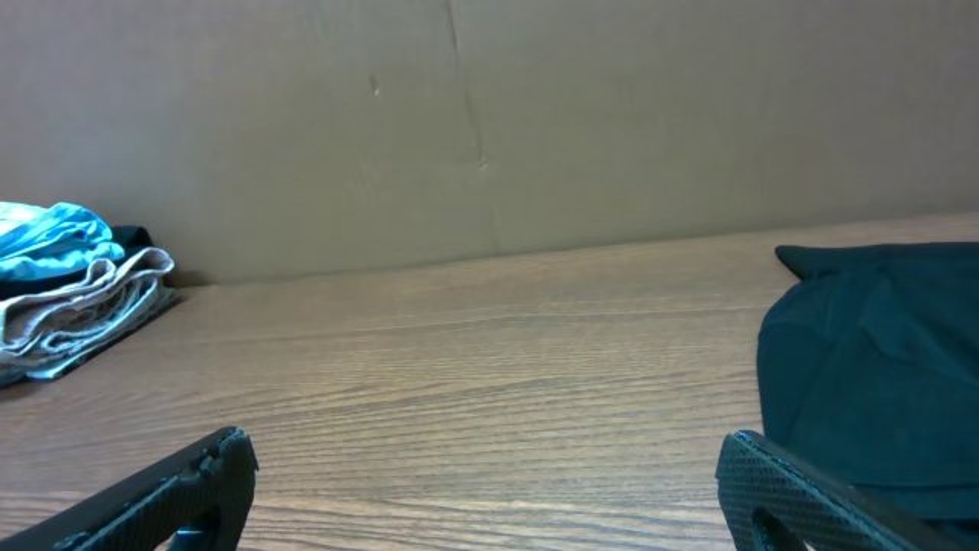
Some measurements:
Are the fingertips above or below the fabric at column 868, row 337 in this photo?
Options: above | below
below
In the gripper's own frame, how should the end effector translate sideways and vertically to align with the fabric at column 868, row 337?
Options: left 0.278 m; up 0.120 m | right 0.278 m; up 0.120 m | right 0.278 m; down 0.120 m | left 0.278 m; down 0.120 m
right 0.278 m; down 0.120 m
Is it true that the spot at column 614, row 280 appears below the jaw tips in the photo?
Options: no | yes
no
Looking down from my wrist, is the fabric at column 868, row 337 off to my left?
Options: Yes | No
No
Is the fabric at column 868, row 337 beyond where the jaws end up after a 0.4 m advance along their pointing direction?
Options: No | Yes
No
